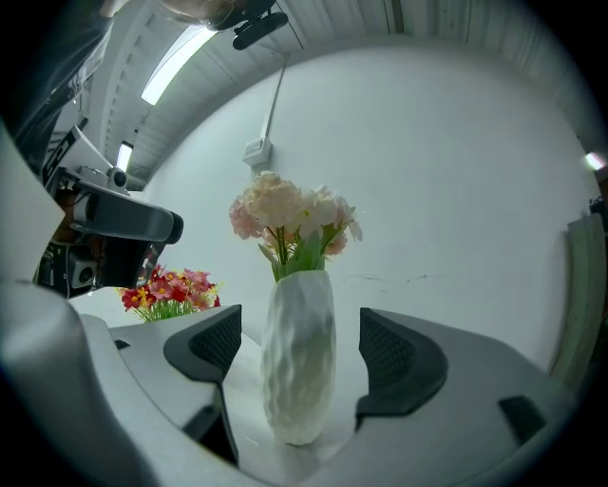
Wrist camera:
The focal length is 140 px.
point (x=408, y=271) distance to camera - 24.9 centimeters
closer one (point (x=369, y=272), point (x=283, y=313)) - point (x=283, y=313)
dist point (x=384, y=145) to point (x=408, y=271) - 31.5 centimeters
Euclidean point (x=396, y=185)–point (x=283, y=313) - 33.9 centimeters
point (x=352, y=296) camera distance - 28.8 centimeters
3D distance between point (x=352, y=296) and point (x=270, y=270) - 22.0 centimeters
farther object (point (x=270, y=270) | point (x=396, y=185)) - point (x=270, y=270)
